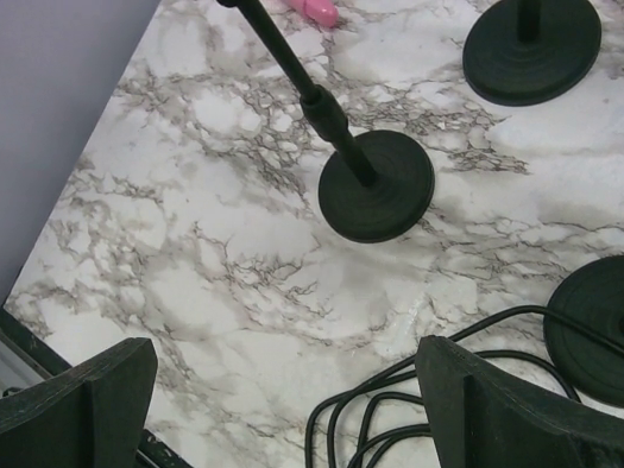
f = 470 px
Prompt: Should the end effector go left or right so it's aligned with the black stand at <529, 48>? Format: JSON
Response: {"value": "right"}

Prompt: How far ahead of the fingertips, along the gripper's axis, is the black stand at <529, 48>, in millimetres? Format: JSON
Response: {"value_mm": 330}

